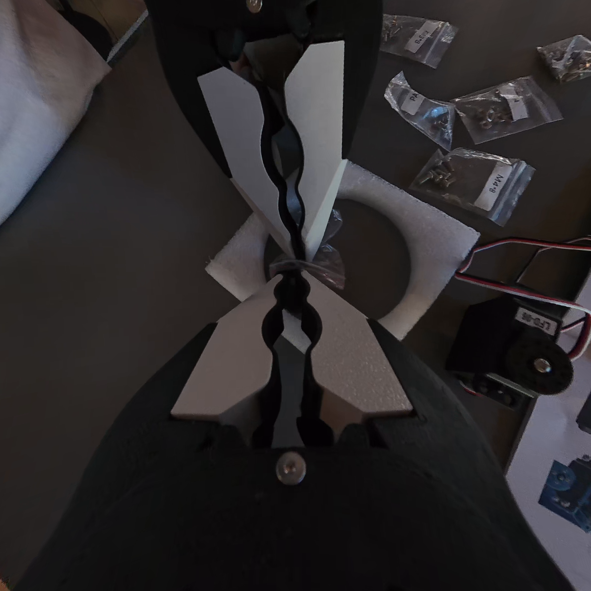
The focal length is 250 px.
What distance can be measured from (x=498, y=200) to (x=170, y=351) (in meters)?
0.227

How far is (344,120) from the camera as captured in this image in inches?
4.22

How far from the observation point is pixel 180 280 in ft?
0.561

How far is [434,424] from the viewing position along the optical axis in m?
0.062

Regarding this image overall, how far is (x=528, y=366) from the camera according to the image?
9.5 cm

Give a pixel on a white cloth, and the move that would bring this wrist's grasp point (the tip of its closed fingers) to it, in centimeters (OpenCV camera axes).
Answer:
(38, 112), offset (-19.1, -12.4, 3.3)

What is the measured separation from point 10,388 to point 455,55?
0.397 m

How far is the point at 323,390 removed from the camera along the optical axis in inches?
2.75

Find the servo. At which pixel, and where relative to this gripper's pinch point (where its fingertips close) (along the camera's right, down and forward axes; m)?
[511, 345], offset (0.088, 0.033, -0.054)

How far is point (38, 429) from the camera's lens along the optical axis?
158mm

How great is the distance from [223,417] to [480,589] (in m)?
0.055

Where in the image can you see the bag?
(329, 265)

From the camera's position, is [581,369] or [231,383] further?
[581,369]

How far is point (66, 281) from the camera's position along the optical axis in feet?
0.592

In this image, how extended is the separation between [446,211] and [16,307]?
30.8 centimetres

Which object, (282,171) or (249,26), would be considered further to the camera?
(282,171)

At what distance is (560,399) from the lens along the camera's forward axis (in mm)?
128

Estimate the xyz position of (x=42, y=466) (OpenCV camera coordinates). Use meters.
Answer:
(-0.155, 0.105, 0.152)

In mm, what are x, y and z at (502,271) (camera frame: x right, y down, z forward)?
(125, -15, 149)

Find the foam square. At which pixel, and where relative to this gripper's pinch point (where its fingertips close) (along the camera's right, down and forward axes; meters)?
[432, 230], offset (0.083, -0.025, -0.006)

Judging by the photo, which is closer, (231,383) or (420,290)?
(231,383)
